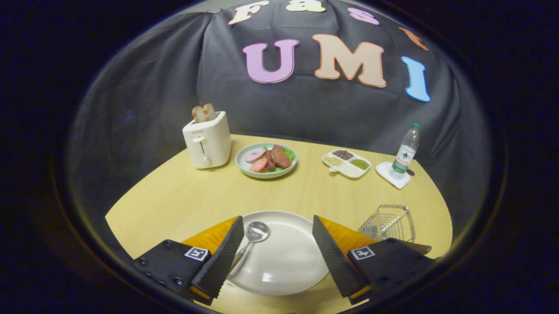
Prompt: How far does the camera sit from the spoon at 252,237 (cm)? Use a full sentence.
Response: The estimated depth of the spoon at 252,237 from the camera is 23.6 cm.

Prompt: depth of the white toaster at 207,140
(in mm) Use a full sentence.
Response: Seen from the camera, the white toaster at 207,140 lies at a depth of 404 mm.

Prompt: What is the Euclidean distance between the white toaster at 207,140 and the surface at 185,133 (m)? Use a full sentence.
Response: As the crow flies, the white toaster at 207,140 to the surface at 185,133 is 0.082 m.

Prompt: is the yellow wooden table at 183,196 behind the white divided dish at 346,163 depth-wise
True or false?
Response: False

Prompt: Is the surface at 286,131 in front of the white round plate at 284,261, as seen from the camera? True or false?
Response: False

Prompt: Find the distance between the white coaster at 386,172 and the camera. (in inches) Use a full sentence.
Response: The depth of the white coaster at 386,172 is 17.6 in.

